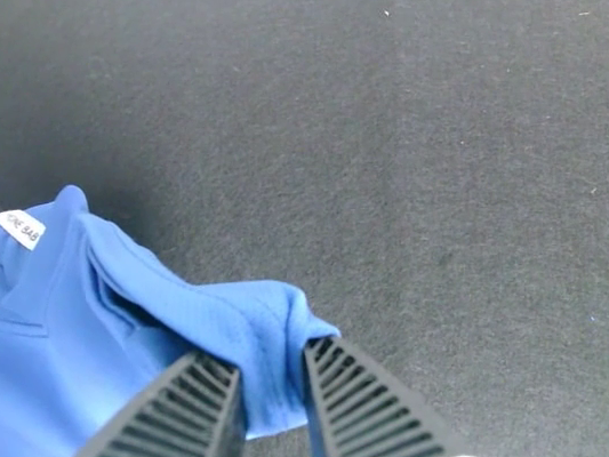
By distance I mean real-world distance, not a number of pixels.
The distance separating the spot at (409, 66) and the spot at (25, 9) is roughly 0.20m.
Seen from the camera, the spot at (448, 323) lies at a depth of 0.25m.
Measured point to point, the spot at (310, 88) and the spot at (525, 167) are 0.12m apart.
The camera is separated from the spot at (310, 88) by 0.27m.
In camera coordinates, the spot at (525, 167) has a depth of 0.27m.
